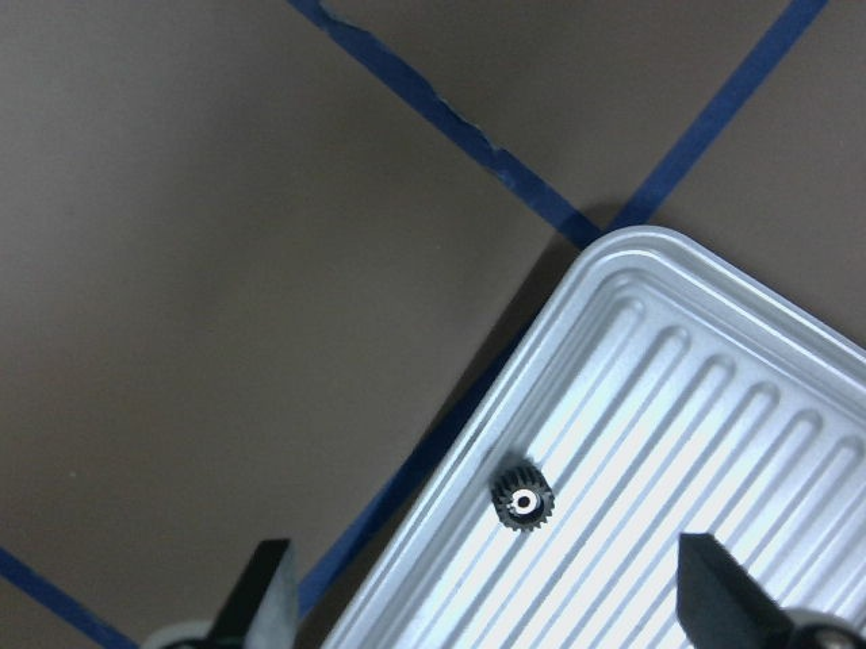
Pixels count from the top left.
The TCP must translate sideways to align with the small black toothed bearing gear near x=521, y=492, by 2 centimeters right.
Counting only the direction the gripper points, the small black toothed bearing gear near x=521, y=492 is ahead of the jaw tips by 6 centimeters.
